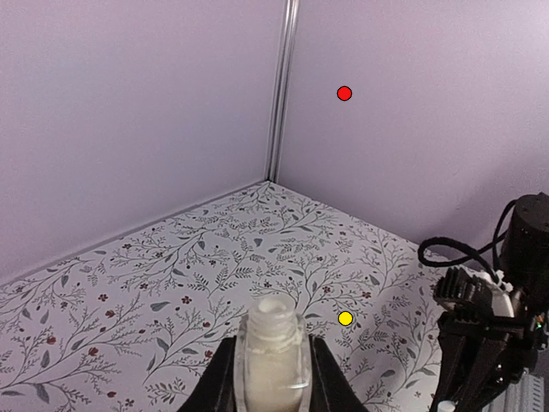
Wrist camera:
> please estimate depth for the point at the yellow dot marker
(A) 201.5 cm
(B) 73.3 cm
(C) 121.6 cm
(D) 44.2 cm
(D) 44.2 cm
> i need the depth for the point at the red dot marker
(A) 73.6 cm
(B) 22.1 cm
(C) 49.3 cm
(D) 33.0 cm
(A) 73.6 cm
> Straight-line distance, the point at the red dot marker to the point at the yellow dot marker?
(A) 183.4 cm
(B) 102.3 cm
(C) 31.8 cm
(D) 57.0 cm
(D) 57.0 cm
